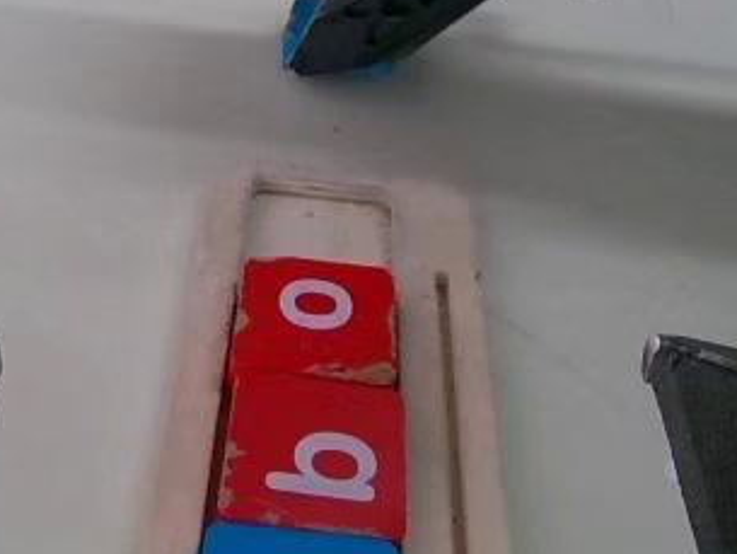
Q1. Measure the width of the topmost red tile @ (x=315, y=318) from the image. Measure in cm. Digits only.
A1. 3.0

Q2. So how far away from us is the topmost red tile @ (x=315, y=318) in this picture in cm? Digits only.
A2. 18.4

